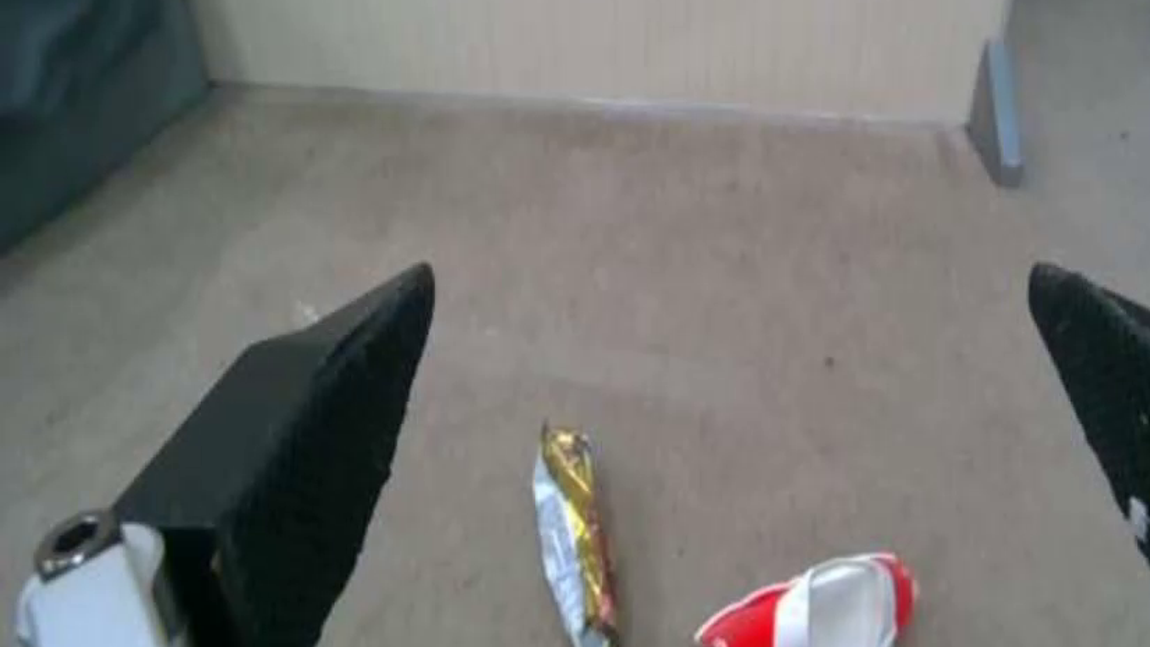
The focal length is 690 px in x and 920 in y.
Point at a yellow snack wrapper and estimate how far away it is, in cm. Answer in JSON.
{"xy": [584, 566], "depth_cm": 49.2}
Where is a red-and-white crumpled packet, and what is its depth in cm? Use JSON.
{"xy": [820, 628], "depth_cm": 46.0}
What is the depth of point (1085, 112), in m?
1.11
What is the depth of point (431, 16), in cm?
106.5
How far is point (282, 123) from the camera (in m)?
1.03
